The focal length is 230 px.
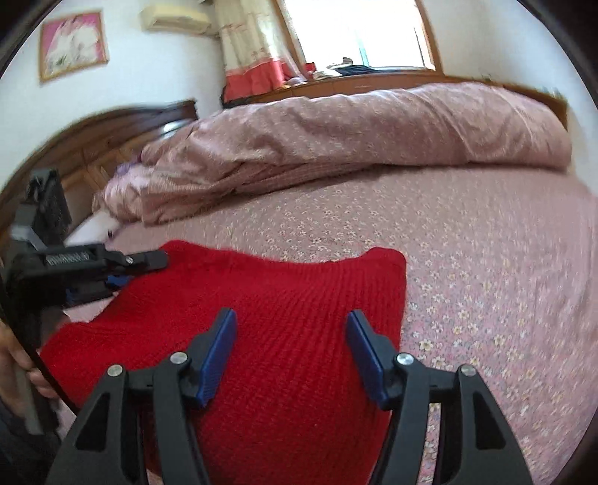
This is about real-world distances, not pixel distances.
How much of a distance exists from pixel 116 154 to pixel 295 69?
189.7 centimetres

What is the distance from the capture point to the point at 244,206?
448mm

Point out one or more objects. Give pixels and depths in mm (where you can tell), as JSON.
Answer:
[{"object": "wooden headboard", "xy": [93, 141]}, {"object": "red knit garment", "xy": [283, 283]}, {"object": "rumpled pink quilt", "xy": [373, 126], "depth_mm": 347}, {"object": "floral pink bed sheet", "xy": [467, 243], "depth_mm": 214}]

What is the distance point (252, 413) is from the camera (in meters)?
0.08

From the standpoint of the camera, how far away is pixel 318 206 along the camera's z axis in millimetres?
368

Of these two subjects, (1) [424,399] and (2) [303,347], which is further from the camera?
(2) [303,347]

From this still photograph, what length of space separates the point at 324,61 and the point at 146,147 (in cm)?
202.7

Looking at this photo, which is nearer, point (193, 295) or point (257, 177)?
point (193, 295)

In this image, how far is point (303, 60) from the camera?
179.6 centimetres

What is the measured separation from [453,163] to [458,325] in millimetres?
375

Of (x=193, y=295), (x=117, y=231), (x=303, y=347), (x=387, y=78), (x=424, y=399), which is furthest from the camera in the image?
(x=387, y=78)

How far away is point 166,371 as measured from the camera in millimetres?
64

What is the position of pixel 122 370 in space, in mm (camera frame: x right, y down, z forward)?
(-61, 42, 60)

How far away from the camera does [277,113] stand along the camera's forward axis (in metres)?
0.39

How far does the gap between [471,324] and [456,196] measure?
0.777ft

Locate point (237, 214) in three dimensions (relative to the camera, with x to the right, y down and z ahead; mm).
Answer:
(-98, -79, 431)

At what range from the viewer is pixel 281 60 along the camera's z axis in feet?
5.57

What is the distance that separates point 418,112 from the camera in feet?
1.04
